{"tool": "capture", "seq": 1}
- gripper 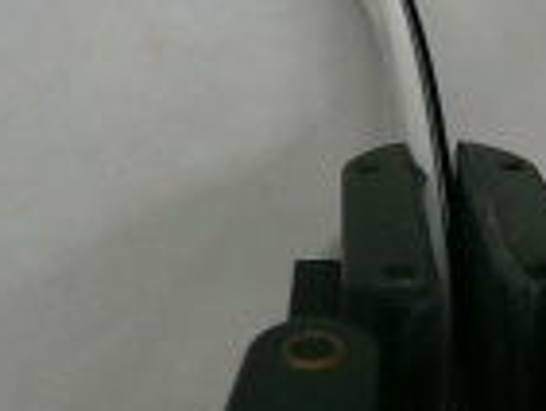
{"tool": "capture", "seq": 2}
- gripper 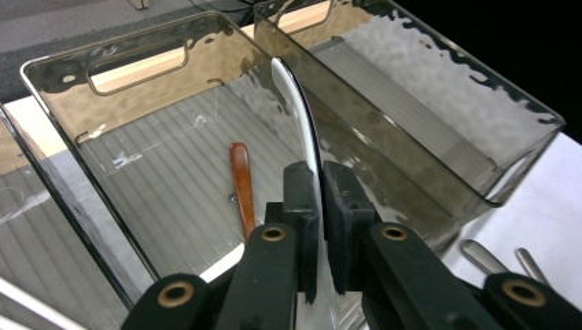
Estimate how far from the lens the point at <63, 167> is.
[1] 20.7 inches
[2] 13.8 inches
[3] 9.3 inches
3
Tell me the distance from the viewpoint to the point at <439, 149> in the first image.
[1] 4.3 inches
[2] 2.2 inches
1
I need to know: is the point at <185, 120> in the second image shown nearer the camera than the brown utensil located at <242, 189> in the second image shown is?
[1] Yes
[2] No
2
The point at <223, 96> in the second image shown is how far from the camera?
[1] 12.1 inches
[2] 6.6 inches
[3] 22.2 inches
1
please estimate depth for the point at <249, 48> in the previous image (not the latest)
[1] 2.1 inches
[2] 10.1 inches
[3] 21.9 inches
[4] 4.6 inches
4
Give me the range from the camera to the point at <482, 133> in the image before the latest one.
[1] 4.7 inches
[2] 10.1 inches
1
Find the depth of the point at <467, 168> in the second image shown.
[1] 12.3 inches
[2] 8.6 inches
1
